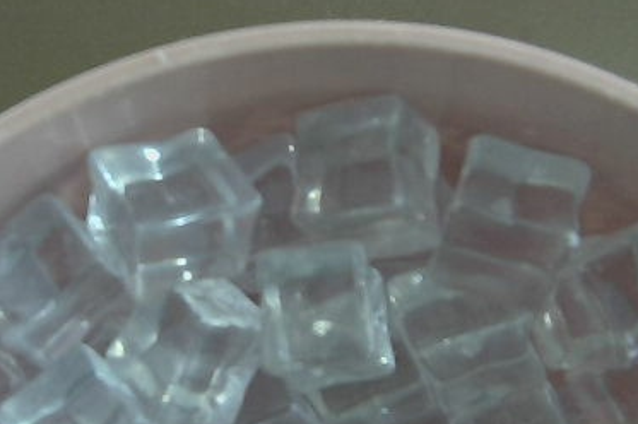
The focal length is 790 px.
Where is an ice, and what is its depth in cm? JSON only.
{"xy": [173, 206], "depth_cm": 14.2}
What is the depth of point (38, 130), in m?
0.116
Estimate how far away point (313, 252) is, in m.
0.151
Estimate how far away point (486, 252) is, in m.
0.154
